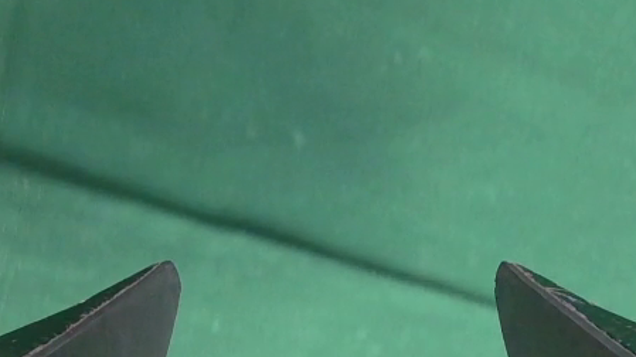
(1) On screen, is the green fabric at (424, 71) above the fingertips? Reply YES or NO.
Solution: YES
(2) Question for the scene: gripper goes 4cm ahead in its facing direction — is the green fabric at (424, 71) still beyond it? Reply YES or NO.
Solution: YES
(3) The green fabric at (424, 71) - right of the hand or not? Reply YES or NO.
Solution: YES
